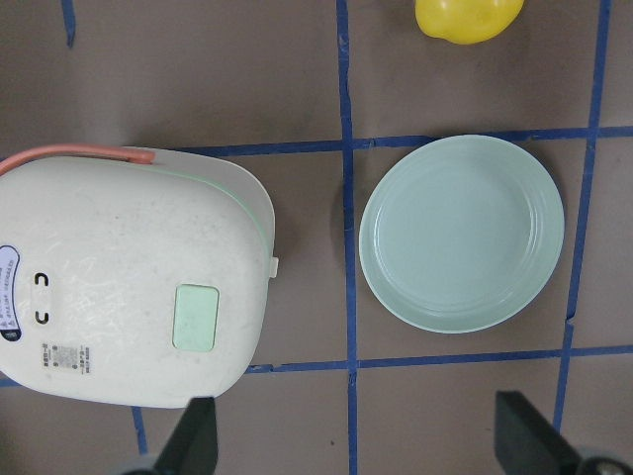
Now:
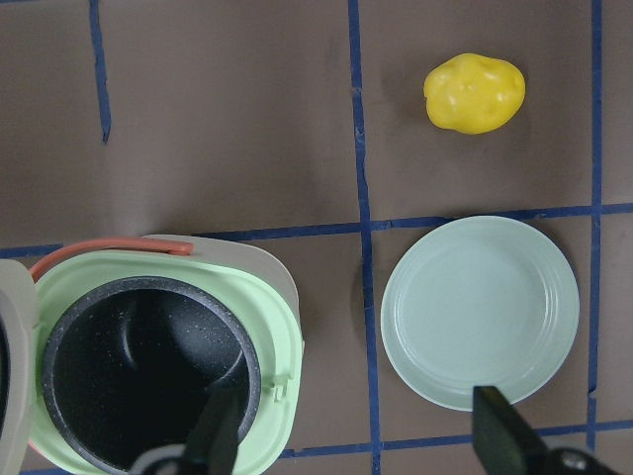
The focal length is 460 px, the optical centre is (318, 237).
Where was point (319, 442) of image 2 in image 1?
[297, 359]
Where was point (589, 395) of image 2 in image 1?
[567, 321]
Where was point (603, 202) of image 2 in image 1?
[601, 124]
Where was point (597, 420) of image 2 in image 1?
[573, 345]
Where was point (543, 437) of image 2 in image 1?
[517, 360]
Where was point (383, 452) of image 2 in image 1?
[359, 370]
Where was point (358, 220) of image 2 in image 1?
[340, 137]
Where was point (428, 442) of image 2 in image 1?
[404, 362]
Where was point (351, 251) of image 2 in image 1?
[332, 171]
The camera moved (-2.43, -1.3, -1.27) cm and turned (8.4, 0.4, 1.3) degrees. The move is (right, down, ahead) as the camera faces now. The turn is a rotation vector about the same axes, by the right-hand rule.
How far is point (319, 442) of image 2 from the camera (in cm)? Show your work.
Match in image 1: (297, 359)
Lens distortion: small
With the camera's turn undone = (297, 359) rotated by (-8.4, -0.4, -1.3) degrees = (296, 435)
Disparity in x = 296 - 319 = -23 px
Pixels from centre = 296 - 318 = -22 px
Depth = (focal length × move right - pixels from centre × move ahead) / disparity = (460 × (-2.43) - (-22) × (-1.27)) / (-23) = (-1117.8 - 27.94) / (-23) = -1145.74 / (-23) = 49.8 cm
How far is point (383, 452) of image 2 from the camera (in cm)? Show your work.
Match in image 1: (359, 370)
Lens distortion: small
With the camera's turn undone = (359, 370) rotated by (-8.4, -0.4, -1.3) degrees = (362, 446)
Disparity in x = 362 - 383 = -21 px
Pixels from centre = 362 - 318 = 44 px
Depth = (focal length × move right - pixels from centre × move ahead) / disparity = (460 × (-2.43) - 44 × (-1.27)) / (-21) = (-1117.8 - (-55.88)) / (-21) = -1061.92 / (-21) = 50.6 cm
